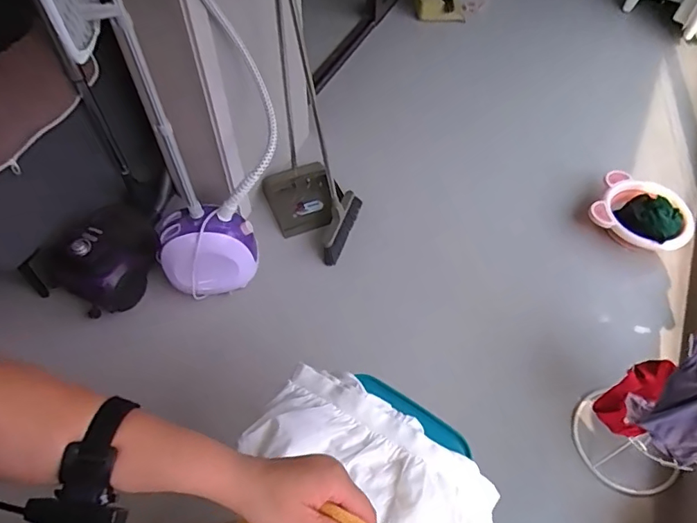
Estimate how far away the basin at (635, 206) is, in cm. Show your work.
Edge pixels: (602, 194), (692, 239)
Physical span ≈ 34.1 cm
Span in the image = √((692 - 602)² + (239 - 194)²) = 101 px
Focal length ≈ 490 px
Distance = focal length · physical span / span in the image = 490 · 34.1 / 101 = 165.4 cm
